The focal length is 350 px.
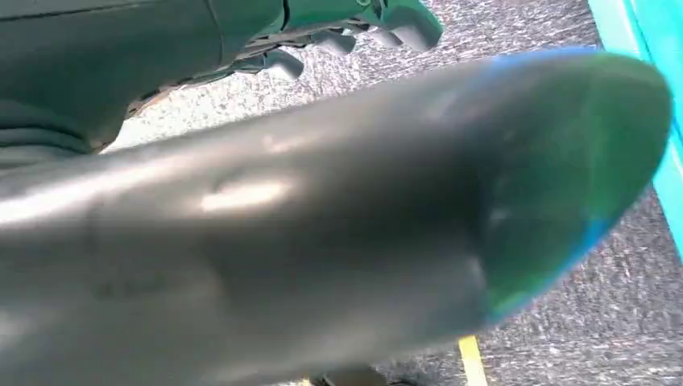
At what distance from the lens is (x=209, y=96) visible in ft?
1.851

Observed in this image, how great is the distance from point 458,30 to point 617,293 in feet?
1.264

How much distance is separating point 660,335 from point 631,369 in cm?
5.2

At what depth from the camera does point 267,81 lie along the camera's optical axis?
53.6cm

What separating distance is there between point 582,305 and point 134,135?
73.2 cm

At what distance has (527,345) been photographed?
0.433 m

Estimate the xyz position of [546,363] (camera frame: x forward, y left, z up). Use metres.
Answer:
(0.430, -0.251, -0.213)

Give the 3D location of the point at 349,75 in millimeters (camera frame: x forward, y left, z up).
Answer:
(502, -3, 173)

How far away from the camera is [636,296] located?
1.324 ft

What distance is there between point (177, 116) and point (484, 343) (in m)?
0.585

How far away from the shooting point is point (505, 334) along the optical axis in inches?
17.33

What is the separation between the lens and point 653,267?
1.310ft

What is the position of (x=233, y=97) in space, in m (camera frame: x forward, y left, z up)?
(0.552, 0.182, 0.156)

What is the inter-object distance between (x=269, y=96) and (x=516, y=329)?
1.571 ft

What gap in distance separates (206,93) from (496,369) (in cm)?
59.3

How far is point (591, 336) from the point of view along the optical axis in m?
0.417

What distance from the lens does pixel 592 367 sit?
1.371ft

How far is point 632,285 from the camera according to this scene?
0.404m
